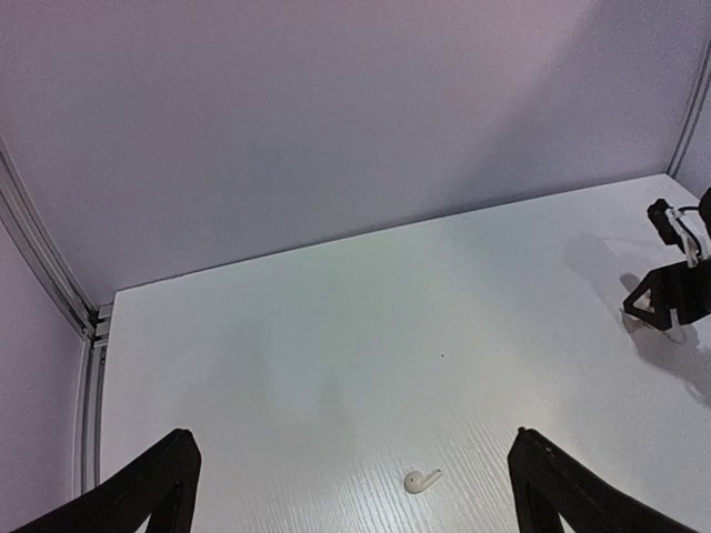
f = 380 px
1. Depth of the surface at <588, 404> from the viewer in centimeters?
The surface at <588, 404> sits about 30.6cm away.
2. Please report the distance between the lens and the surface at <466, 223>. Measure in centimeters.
51.5cm or so.
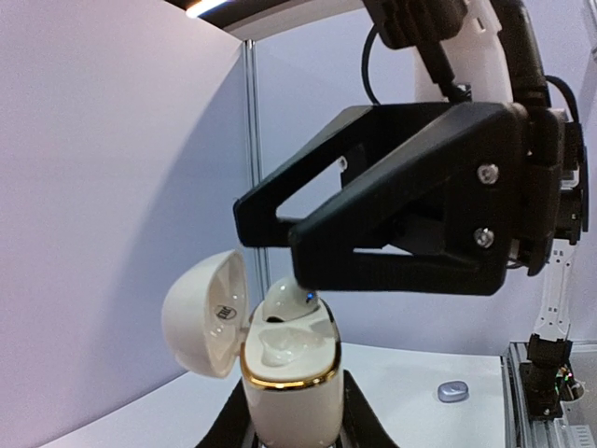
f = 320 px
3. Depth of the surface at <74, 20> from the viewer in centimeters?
The surface at <74, 20> sits about 43.6cm away.
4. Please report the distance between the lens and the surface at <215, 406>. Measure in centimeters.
55.2cm or so.
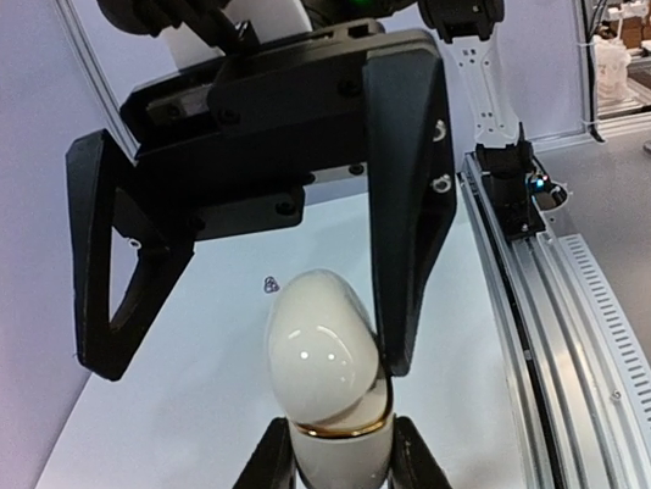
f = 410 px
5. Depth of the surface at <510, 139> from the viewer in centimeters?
The surface at <510, 139> sits about 54.8cm away.
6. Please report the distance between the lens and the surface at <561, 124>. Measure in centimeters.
77.0cm or so.
